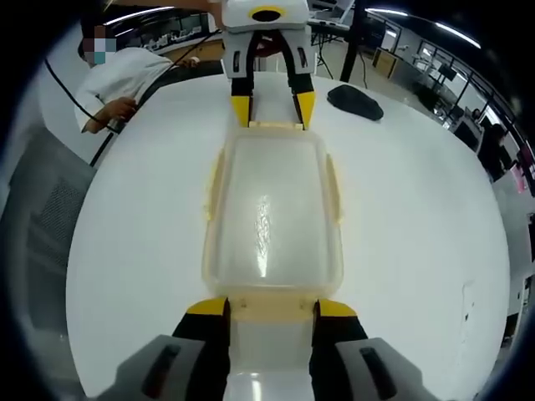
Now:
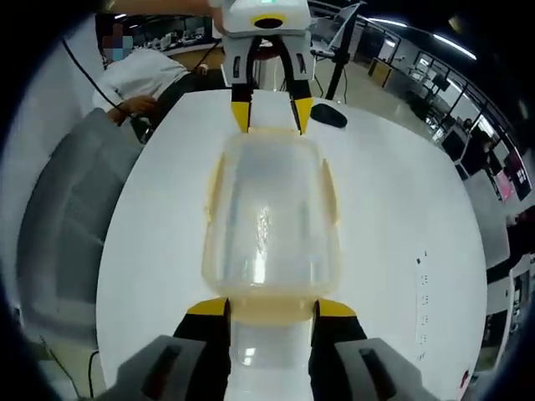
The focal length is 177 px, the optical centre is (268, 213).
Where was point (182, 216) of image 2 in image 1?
[129, 293]
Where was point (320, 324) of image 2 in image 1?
on the gripper
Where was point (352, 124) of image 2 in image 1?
[385, 114]
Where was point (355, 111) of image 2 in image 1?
[383, 98]
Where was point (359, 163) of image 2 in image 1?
[409, 176]
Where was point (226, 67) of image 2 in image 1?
moved
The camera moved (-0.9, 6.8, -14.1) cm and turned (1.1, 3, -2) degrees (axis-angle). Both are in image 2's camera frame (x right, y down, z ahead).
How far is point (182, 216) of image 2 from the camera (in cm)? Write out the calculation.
In image 1: (129, 293)
Lens distortion: too large to triangulate
Estimated depth ≈ 24.8 cm
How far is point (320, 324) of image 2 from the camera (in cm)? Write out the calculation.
In image 1: it moves with the camera, so can't triangulate
Estimated depth ≈ 7.3 cm
